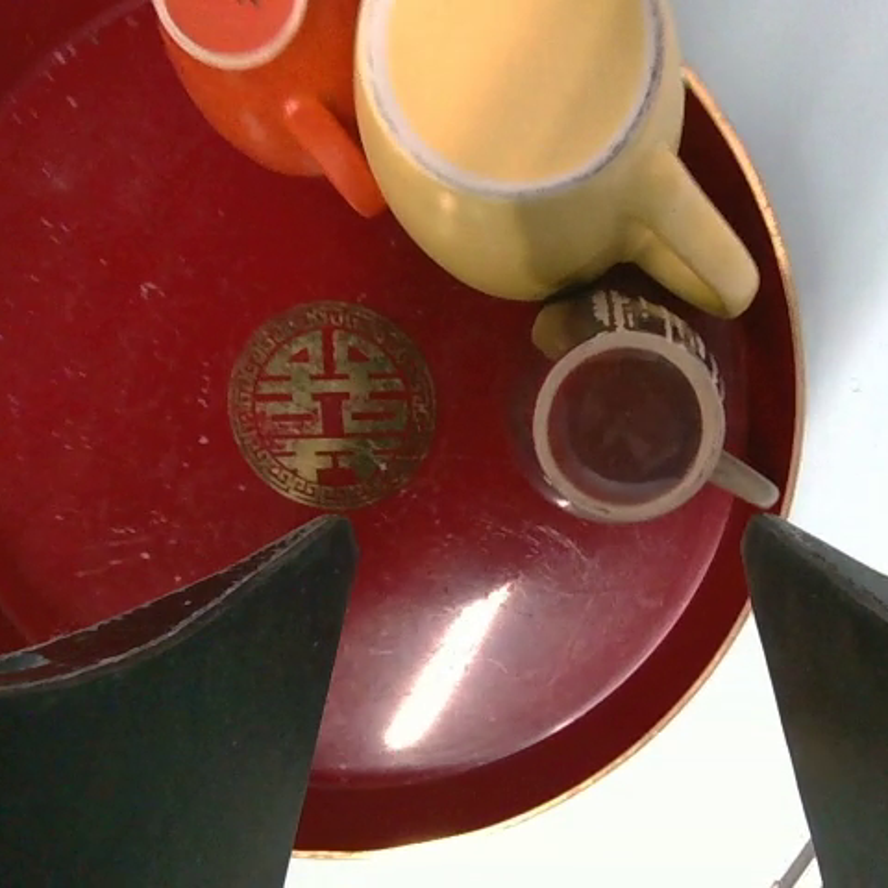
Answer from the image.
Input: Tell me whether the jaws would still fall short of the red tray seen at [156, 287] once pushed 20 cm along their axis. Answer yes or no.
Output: No.
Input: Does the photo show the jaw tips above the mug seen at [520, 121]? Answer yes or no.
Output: No.
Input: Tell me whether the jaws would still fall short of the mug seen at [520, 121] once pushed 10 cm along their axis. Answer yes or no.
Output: No.
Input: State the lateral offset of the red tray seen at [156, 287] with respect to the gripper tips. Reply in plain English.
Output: Approximately 12.9 cm to the left.
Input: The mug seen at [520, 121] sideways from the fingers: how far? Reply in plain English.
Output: My estimate is 0.5 cm to the left.
